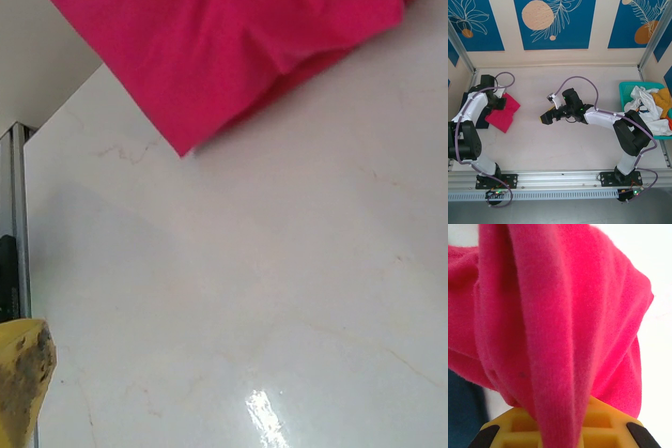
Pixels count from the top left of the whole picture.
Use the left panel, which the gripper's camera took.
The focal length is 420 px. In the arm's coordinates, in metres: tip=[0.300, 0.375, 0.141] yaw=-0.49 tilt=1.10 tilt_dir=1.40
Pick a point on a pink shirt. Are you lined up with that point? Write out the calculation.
Pink shirt: at (232, 31)
Spot straight below the gripper: (404, 392)
Error right in the image ≈ -0.048 m
Error up in the image ≈ 0.193 m
Image right, in the arm's axes = (cos(yaw), sin(yaw)) = (cos(-0.49), sin(-0.49)) = (0.882, -0.471)
Image up, in the arm's axes = (-sin(yaw), cos(yaw)) = (0.471, 0.882)
Move = error right × image right + error up × image up = -0.048 × (0.882, -0.471) + 0.193 × (0.471, 0.882) = (0.049, 0.193) m
Goal = tip + move = (0.300, 0.375) + (0.049, 0.193) = (0.349, 0.568) m
Distance to move = √(0.049² + 0.193²) = 0.199 m
Lined up (within 0.02 m)? 0.199 ≥ 0.02, so no
